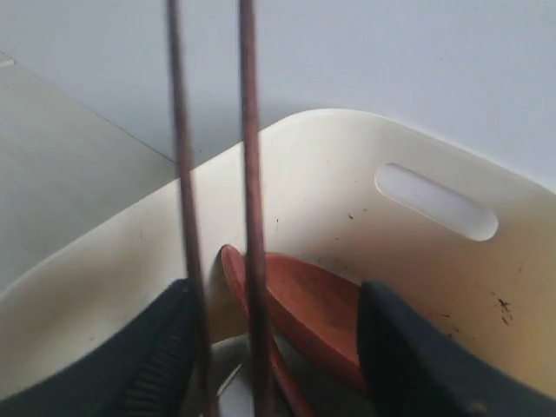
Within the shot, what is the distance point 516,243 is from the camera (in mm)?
232

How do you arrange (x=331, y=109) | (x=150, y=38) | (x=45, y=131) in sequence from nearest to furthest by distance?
(x=331, y=109) < (x=150, y=38) < (x=45, y=131)

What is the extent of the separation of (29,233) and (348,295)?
0.257 m

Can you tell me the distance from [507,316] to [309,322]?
0.392 feet

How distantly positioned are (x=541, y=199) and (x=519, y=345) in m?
0.080

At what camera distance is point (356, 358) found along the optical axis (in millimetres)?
197

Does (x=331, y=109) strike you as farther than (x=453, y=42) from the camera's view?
Yes

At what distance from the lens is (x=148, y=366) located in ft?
0.257

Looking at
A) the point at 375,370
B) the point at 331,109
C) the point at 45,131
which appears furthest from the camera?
the point at 45,131

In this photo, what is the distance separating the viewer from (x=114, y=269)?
0.183m

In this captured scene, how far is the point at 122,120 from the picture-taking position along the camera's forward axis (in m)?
0.447

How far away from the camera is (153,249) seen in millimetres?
198

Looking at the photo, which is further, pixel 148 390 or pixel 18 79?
pixel 18 79

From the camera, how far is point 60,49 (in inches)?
17.91

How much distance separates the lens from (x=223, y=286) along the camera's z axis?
257 mm

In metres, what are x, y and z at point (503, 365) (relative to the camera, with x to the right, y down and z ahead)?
(0.125, 0.096, 0.239)

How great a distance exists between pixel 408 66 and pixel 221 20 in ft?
0.453

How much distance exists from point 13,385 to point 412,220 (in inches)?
8.66

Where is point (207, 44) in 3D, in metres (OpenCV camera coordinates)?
(-0.051, -0.109, 0.320)

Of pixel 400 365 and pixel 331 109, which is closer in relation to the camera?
pixel 400 365

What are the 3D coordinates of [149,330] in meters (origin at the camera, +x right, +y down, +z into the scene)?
(-0.026, 0.028, 0.087)

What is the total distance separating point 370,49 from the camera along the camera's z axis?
0.795ft

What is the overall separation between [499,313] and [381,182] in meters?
0.100
